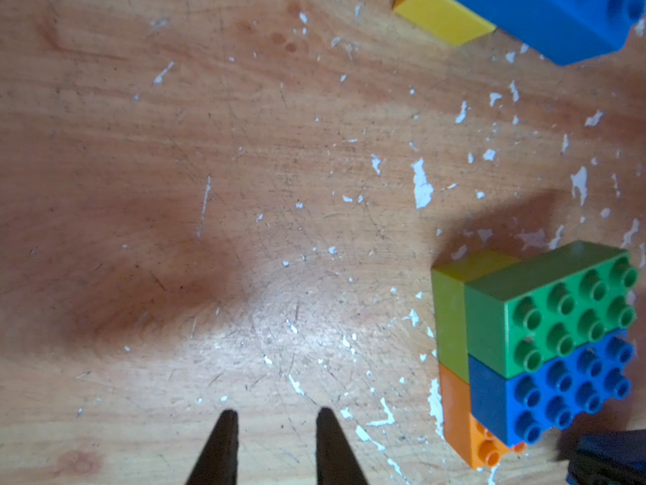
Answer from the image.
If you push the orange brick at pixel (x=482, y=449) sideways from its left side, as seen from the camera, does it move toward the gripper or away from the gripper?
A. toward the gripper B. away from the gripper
B.
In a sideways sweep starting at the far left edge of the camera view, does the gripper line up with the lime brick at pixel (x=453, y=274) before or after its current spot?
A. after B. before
A.
